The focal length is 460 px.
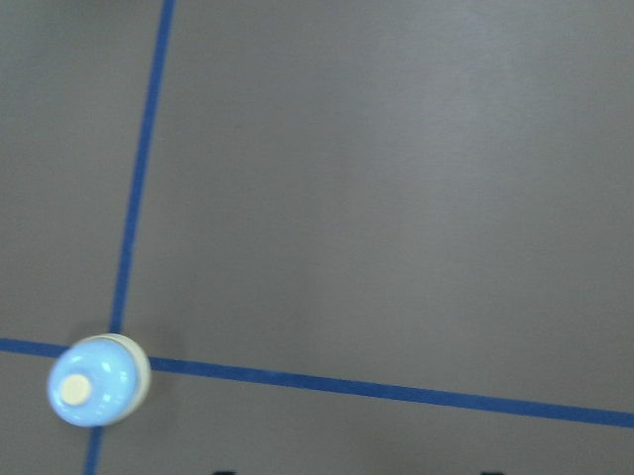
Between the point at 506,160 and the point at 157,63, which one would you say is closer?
the point at 506,160

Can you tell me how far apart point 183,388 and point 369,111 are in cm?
25.0

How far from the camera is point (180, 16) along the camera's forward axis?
368mm

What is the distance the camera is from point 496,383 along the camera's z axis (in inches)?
12.68

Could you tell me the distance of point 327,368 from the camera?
0.330 m

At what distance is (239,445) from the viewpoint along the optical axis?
0.330 metres

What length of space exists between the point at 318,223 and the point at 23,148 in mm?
247

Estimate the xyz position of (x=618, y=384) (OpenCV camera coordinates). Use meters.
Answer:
(0.210, 0.104, 0.317)

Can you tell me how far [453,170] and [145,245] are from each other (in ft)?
0.787

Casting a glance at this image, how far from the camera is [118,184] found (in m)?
0.358

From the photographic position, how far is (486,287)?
329 millimetres

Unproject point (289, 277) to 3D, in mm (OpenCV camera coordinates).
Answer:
(-20, 31, 339)

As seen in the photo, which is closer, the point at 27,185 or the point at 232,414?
the point at 232,414

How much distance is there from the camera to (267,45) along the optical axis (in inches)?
14.16

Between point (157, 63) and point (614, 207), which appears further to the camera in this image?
point (157, 63)

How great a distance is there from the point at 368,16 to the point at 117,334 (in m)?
0.310

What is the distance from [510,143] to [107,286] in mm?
322

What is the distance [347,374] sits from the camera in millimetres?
329

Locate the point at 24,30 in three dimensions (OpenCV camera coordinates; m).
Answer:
(-0.244, -0.172, 0.378)

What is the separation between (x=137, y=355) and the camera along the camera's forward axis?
1.091 feet

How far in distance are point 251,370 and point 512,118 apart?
26.9 cm
